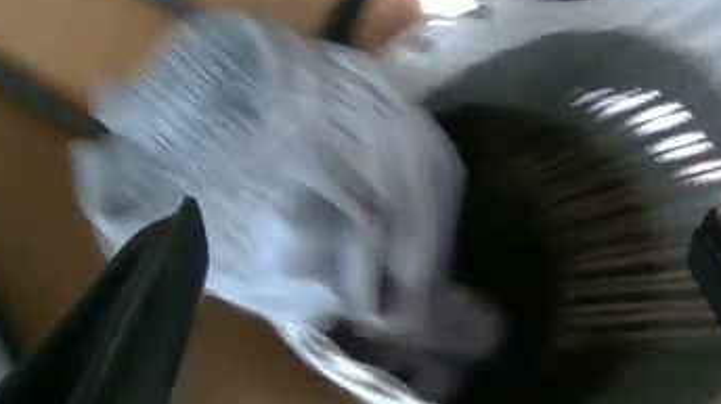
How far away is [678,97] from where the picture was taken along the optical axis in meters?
0.53

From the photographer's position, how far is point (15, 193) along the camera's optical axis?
65.2cm

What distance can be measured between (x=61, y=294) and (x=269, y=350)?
20.2 centimetres

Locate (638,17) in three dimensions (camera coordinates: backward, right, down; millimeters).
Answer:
(-451, 185, -122)

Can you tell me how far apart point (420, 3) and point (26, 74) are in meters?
0.40

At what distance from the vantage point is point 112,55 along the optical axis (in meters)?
0.69

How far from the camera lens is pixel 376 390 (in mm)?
295

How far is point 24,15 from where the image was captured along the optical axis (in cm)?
67.3

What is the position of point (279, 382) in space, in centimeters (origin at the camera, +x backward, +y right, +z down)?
(-67.9, -8.0, 18.2)

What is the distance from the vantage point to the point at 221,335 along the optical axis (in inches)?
26.53

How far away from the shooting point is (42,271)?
64.9 cm

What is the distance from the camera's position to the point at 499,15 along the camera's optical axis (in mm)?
353

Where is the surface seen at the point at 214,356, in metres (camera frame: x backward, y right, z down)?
(-0.668, -0.142, 0.153)

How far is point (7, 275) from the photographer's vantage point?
25.23 inches
